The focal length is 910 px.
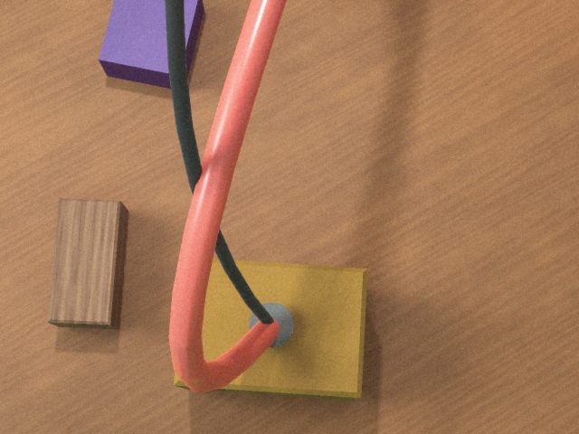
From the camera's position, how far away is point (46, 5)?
46.5 cm

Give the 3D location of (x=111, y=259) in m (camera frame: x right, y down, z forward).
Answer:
(-0.080, 0.019, 0.412)

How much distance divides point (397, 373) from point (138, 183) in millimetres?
154

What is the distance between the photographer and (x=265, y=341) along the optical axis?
13.95 inches

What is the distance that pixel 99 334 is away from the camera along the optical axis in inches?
16.90

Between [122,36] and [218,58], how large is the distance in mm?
50

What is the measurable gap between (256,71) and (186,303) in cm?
7.1

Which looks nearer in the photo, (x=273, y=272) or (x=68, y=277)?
(x=273, y=272)

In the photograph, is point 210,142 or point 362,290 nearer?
point 210,142

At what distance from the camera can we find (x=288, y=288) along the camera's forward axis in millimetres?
375

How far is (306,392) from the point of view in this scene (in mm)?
368

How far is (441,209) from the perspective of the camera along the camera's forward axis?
17.42 inches

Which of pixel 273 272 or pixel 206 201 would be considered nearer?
pixel 206 201

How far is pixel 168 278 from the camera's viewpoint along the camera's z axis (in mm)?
435

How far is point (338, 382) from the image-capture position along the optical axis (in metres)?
0.367

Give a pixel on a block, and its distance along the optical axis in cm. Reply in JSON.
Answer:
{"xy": [89, 264], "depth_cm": 41.2}

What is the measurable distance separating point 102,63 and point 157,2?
40 mm

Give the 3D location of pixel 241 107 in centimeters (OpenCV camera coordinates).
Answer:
(-1.4, -3.2, 26.1)
